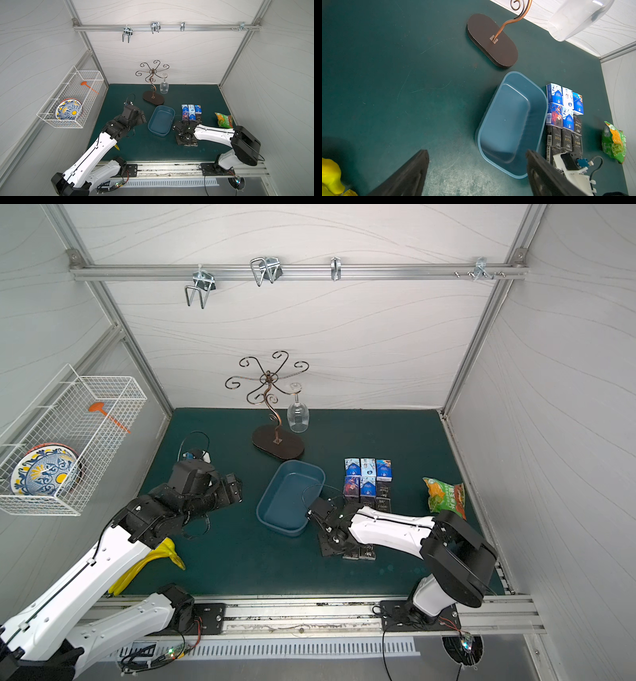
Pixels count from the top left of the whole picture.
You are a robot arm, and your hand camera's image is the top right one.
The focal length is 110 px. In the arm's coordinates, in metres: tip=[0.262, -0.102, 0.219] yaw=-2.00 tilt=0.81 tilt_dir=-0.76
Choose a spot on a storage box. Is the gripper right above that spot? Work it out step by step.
Storage box: at (505, 119)
Where the gripper would land: (452, 139)
Error right in the image ≈ 0.162 m
Error up in the image ≈ 0.052 m
Image right, in the arm's axes = (cos(yaw), sin(yaw)) = (cos(-2.00), sin(-2.00)) = (-0.416, -0.909)
Image up, in the arm's axes = (-sin(yaw), cos(yaw)) = (0.909, -0.416)
Move = error right × image right + error up × image up = 0.162 × (-0.416, -0.909) + 0.052 × (0.909, -0.416) = (-0.020, -0.169) m
Goal = tip + move = (0.262, -0.102) + (-0.020, -0.169) = (0.242, -0.271) m
Distance to move = √((-0.020)² + (-0.169)²) = 0.170 m
Lined up (within 0.02 m)? 0.170 ≥ 0.02, so no
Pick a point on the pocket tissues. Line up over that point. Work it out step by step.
Pocket tissues: at (565, 118)
Where the gripper would land: (452, 139)
Error right in the image ≈ 0.391 m
Error up in the image ≈ 0.056 m
Image right, in the arm's axes = (cos(yaw), sin(yaw)) = (cos(-2.00), sin(-2.00)) = (-0.416, -0.909)
Image up, in the arm's axes = (-sin(yaw), cos(yaw)) = (0.909, -0.416)
Move = error right × image right + error up × image up = 0.391 × (-0.416, -0.909) + 0.056 × (0.909, -0.416) = (-0.112, -0.379) m
Goal = tip + move = (0.262, -0.102) + (-0.112, -0.379) = (0.150, -0.481) m
Distance to move = √((-0.112)² + (-0.379)²) = 0.395 m
Lined up before the move (within 0.02 m)? 0.395 ≥ 0.02, so no
